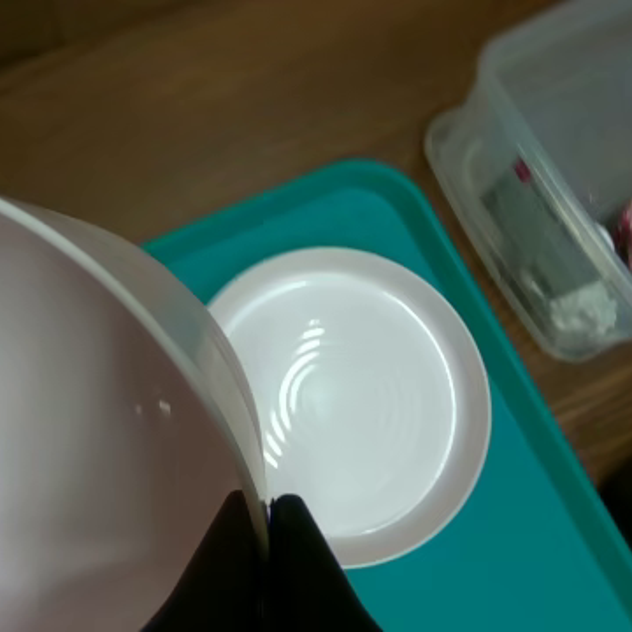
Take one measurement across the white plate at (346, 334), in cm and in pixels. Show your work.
True span ≈ 18.2 cm
Edges: (318, 249), (414, 547)
Span in pixels = √((414 - 318)² + (547 - 249)²) = 313 px
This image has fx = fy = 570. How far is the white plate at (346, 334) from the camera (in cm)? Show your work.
Depth = focal length · true span / span in pixels = 570 · 18.2 / 313 = 33.1 cm
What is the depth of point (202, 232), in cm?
36.2
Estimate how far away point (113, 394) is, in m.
0.126
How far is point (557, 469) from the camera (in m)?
0.347
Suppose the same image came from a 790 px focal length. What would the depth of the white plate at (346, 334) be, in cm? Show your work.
Depth = focal length · true span / span in pixels = 790 · 18.2 / 313 = 45.9 cm
